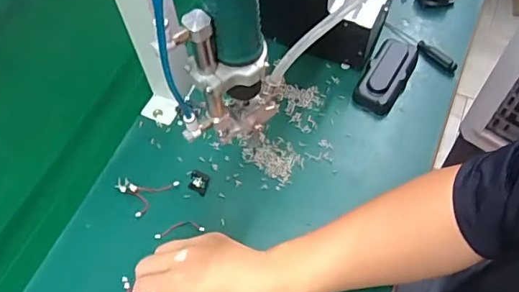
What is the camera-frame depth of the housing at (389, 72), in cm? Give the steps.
Opposite edges: (406, 42), (367, 111)
Real size across the view ≈ 10.2 cm
Size in the image = √((406 − 367)² + (111 − 42)²) = 79 px
Focal length ≈ 490 px
Distance from the camera = focal length × real size ÷ size in the image = 490 × 10.2 ÷ 79 = 63.3 cm
